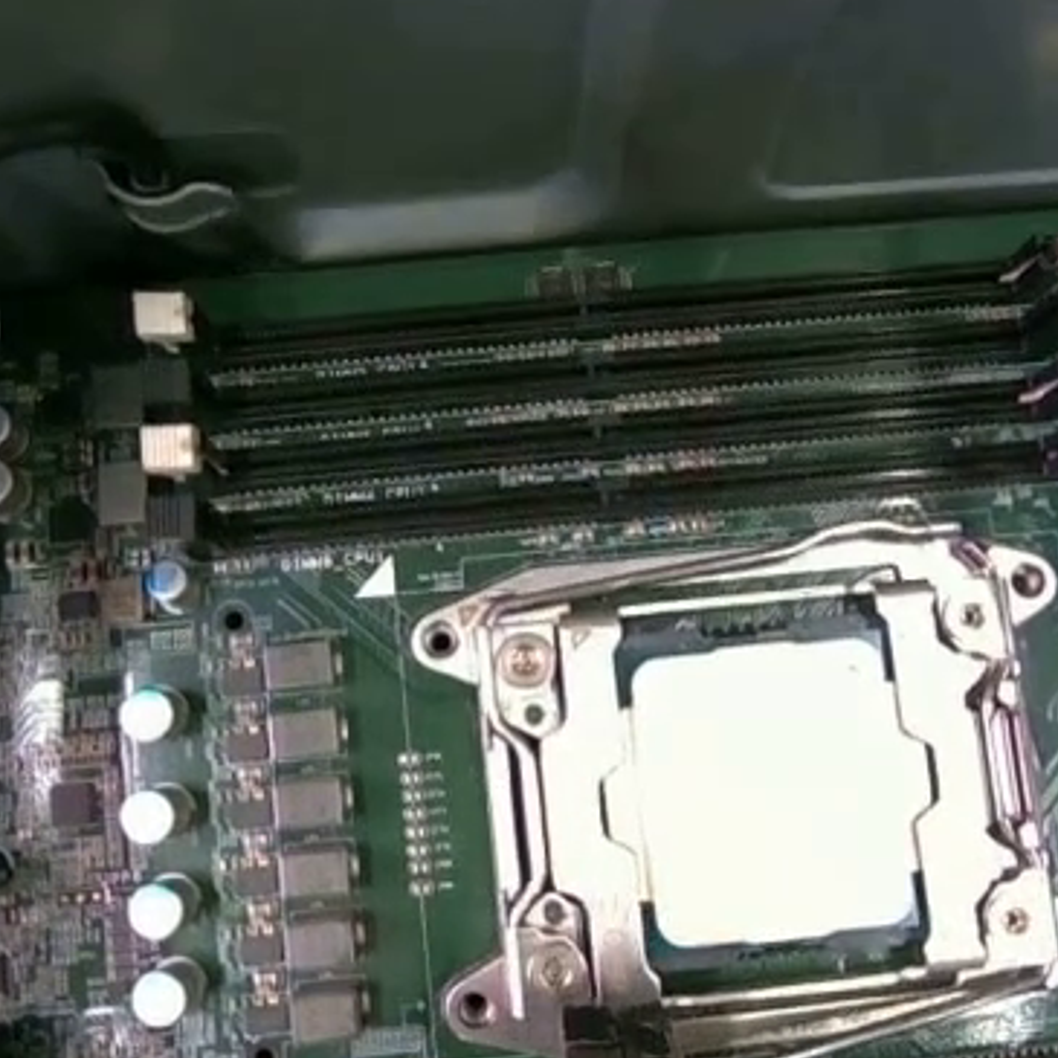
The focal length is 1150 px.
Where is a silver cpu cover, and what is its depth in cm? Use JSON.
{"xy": [755, 752], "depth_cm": 17.1}
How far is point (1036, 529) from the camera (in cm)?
18.5
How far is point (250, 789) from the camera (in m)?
0.175
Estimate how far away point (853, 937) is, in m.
0.171
